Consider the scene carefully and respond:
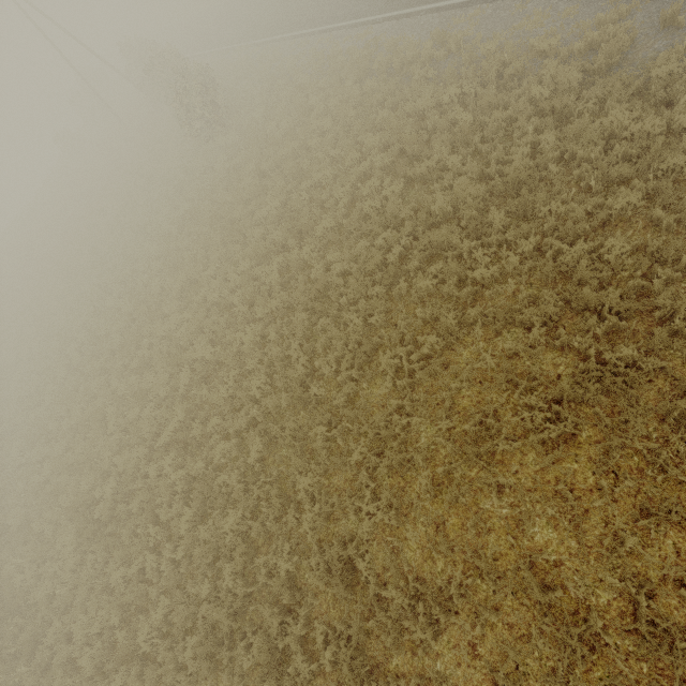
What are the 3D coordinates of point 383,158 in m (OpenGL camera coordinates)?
(1.31, 6.04, -11.21)

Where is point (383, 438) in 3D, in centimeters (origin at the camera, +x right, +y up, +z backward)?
(84, -201, -718)

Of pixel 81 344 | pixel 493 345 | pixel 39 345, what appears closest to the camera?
pixel 493 345

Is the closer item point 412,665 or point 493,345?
point 412,665

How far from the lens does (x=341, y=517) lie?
723cm

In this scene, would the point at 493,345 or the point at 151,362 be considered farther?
the point at 151,362

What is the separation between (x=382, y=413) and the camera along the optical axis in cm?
777

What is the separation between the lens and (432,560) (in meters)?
6.12

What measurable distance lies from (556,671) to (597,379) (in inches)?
174

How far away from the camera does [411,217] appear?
962 centimetres

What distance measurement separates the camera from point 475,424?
6.68 m

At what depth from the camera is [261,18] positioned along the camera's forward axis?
2416cm

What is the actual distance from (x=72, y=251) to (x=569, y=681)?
29.1 m

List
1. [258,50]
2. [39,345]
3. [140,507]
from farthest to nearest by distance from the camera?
[258,50] → [39,345] → [140,507]

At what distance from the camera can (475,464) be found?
20.4ft

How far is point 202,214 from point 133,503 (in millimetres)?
12044

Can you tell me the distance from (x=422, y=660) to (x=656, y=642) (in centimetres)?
328

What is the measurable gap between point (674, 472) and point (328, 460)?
591 cm

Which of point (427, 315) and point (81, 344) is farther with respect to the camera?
point (81, 344)

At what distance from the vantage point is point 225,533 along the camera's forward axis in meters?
7.89

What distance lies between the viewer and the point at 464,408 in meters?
6.95

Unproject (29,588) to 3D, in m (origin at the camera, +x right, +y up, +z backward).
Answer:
(-9.55, -7.50, -10.45)

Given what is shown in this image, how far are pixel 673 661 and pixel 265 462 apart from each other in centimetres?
762
